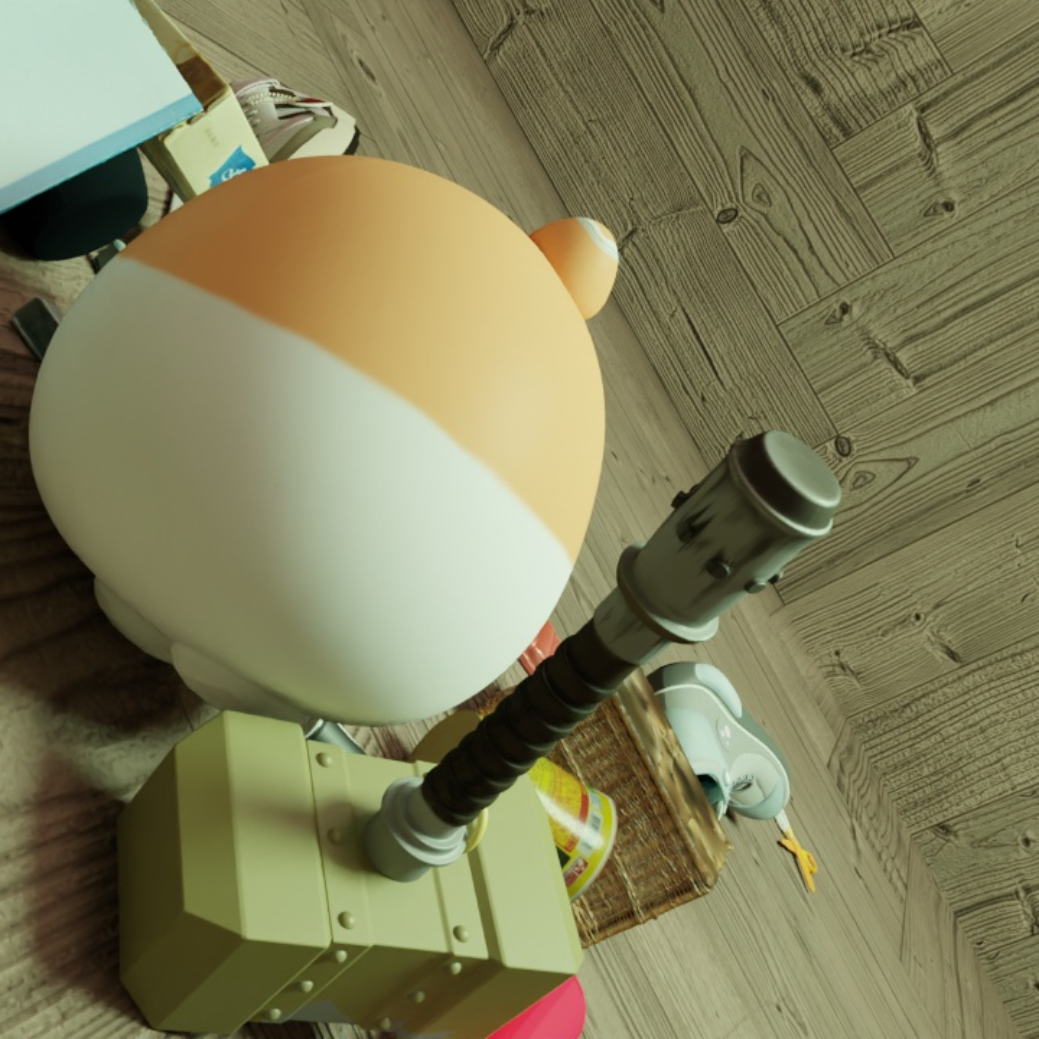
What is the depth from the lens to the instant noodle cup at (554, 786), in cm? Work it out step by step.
Edge pixels: (435, 724), (603, 868)
Actual size across the view ≈ 14.0 cm
Apparent size = √((603 − 435)² + (868 − 724)²) = 221 px
Focal length ≈ 1320 px
Depth = focal length × actual size / apparent size = 1320 × 14.0 / 221 = 83.6 cm
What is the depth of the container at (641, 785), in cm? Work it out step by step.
Edge pixels: (582, 722), (668, 911)
Actual size across the view ≈ 15.3 cm
Apparent size = √((668 − 582)² + (911 − 722)²) = 208 px
Depth = focal length × actual size / apparent size = 1320 × 15.3 / 208 = 97.1 cm
